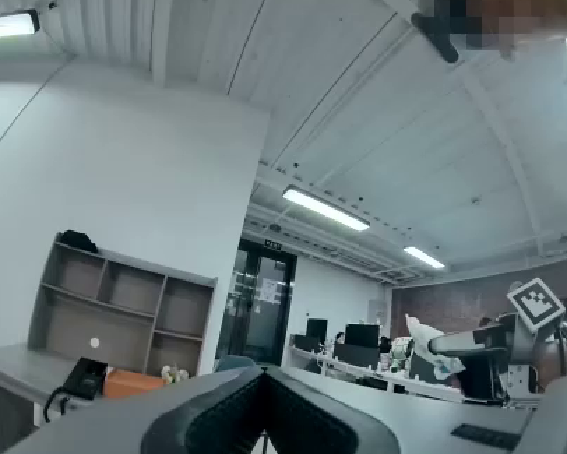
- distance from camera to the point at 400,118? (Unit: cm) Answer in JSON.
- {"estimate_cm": 169.8}
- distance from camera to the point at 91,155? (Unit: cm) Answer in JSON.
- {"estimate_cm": 102.6}
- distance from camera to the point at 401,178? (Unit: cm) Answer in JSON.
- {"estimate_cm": 234.5}
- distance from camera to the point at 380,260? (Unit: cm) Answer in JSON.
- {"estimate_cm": 427.7}
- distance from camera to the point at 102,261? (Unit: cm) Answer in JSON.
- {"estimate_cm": 88.9}
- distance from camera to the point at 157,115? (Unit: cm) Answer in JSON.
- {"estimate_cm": 133.9}
